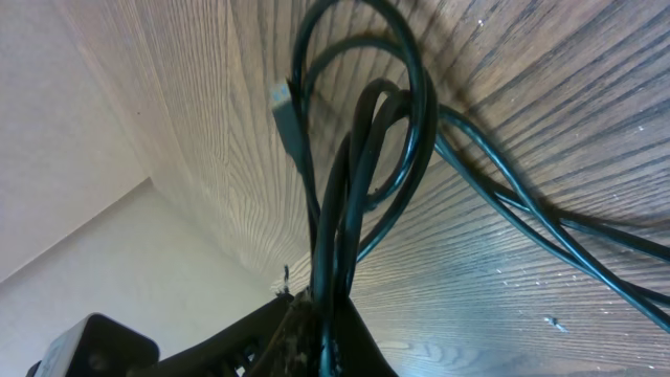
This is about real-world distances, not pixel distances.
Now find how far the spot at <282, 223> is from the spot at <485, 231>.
Approx. 25.0 cm.
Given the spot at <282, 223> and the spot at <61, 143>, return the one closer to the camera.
The spot at <282, 223>.
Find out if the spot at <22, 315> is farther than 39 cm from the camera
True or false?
True.
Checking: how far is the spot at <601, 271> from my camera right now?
Approx. 14.1 cm.
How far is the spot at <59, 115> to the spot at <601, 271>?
Approx. 59.3 cm.
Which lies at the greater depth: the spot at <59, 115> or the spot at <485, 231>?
The spot at <59, 115>.
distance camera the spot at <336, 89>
Approx. 17.0 cm.
